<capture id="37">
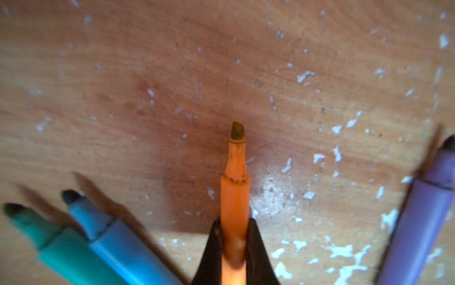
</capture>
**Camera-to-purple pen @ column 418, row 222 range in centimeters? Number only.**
9.5

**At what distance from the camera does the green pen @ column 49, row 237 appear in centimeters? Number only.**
8.1

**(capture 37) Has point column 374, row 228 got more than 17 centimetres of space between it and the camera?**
Nope.

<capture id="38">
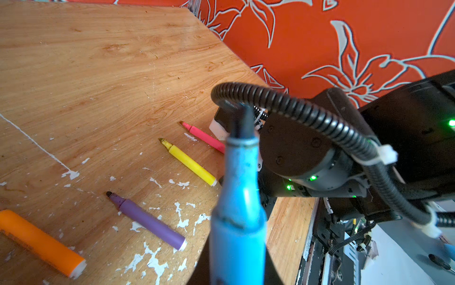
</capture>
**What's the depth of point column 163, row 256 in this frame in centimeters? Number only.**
20.7

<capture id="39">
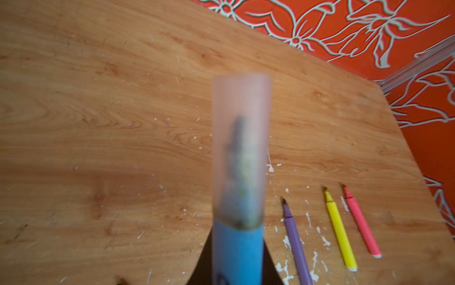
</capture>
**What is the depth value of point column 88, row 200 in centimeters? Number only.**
17.7

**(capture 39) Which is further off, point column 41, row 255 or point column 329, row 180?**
point column 329, row 180

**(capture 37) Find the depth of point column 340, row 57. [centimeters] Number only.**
7.6

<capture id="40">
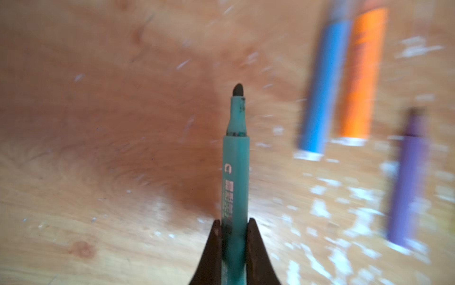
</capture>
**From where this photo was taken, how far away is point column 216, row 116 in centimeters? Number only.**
12.1

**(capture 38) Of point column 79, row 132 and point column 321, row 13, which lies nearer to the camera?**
point column 79, row 132

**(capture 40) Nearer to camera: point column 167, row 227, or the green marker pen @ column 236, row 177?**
green marker pen @ column 236, row 177

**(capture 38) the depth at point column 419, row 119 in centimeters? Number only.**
11.3

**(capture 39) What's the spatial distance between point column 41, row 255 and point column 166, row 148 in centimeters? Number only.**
14.7

